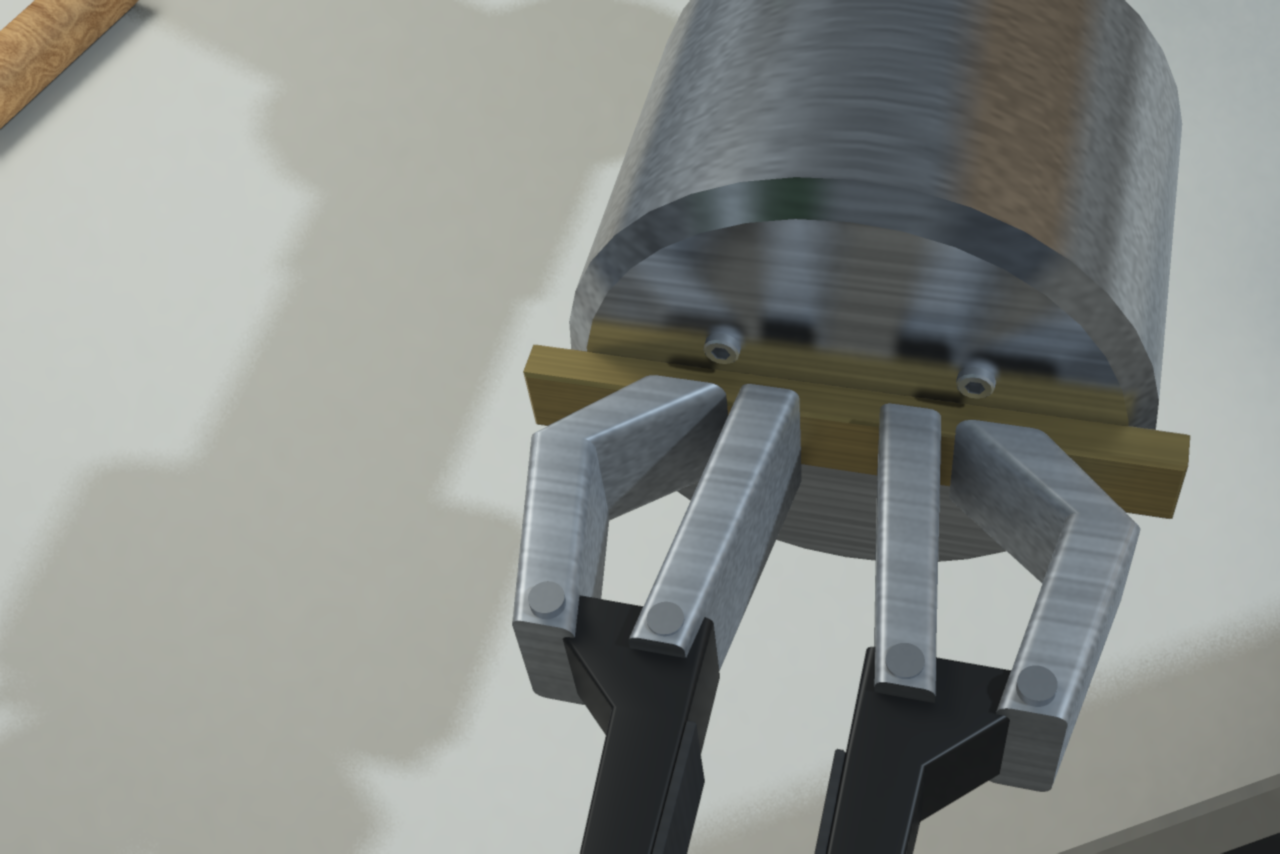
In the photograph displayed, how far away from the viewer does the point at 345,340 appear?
0.48 metres

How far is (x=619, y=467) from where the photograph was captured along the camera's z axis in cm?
21.7

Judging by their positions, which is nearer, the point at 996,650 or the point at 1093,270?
the point at 1093,270

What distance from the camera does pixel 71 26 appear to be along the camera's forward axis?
595mm

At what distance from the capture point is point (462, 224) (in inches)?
19.67

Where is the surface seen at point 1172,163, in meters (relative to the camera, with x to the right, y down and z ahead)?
(0.076, -0.037, 0.227)

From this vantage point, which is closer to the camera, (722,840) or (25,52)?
(722,840)

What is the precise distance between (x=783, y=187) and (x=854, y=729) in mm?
65

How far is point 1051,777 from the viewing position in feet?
0.63

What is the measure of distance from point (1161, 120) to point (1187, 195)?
0.721 feet

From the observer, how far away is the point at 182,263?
1.722 ft

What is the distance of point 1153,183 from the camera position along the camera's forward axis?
0.708 ft

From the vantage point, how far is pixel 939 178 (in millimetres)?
192

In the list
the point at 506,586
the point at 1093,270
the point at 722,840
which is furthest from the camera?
the point at 506,586

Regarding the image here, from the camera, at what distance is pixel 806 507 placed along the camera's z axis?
24.3 cm

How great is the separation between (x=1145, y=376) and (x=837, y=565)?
192 millimetres

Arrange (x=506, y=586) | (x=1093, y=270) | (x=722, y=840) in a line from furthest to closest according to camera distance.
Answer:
(x=506, y=586), (x=722, y=840), (x=1093, y=270)

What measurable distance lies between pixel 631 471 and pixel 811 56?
6.0 centimetres

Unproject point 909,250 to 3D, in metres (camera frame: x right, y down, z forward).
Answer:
(0.033, -0.021, 0.193)

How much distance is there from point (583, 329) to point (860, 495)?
0.05 metres

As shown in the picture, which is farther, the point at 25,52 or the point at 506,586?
the point at 25,52

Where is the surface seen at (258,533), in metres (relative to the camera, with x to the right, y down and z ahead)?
(-0.107, 0.030, 0.448)

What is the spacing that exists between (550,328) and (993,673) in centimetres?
29.1
